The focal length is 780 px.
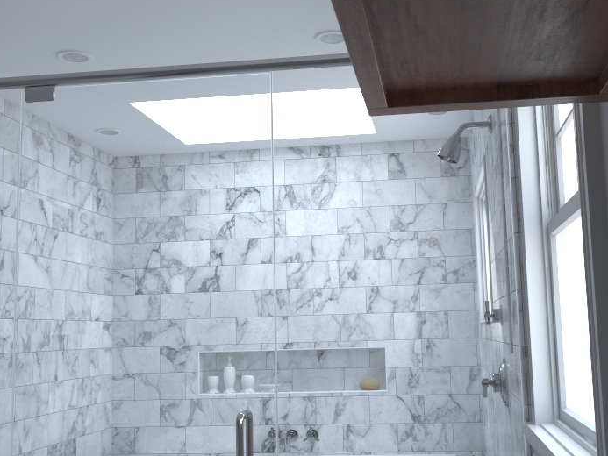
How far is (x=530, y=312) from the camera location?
2072mm

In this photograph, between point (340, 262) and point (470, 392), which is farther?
point (340, 262)

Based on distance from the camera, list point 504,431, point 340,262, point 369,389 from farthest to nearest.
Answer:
1. point 340,262
2. point 369,389
3. point 504,431

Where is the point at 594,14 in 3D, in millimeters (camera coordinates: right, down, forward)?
(320, -235, 843)

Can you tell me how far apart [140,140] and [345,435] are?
3.33 metres

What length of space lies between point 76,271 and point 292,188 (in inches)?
81.2

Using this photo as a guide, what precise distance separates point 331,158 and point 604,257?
6364mm

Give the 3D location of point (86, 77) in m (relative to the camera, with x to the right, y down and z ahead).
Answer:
(-0.69, -0.48, 2.52)

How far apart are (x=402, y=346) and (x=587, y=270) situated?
17.6 ft

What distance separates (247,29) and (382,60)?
82.9 inches

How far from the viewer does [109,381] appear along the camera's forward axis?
6.42m

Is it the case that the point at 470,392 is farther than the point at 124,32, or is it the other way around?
the point at 470,392

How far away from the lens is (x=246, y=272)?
6842 millimetres

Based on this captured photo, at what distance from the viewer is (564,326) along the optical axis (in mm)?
3289

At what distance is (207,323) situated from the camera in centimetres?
659

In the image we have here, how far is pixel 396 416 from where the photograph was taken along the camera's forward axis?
20.3ft

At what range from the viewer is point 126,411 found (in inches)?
248

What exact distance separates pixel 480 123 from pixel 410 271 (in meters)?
1.47

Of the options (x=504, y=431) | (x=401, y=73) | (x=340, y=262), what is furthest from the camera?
(x=340, y=262)

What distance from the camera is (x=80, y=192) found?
278 inches

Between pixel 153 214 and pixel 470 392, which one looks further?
pixel 153 214

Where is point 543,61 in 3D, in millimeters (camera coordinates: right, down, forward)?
(309, -215, 993)

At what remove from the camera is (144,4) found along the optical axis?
9.07 ft
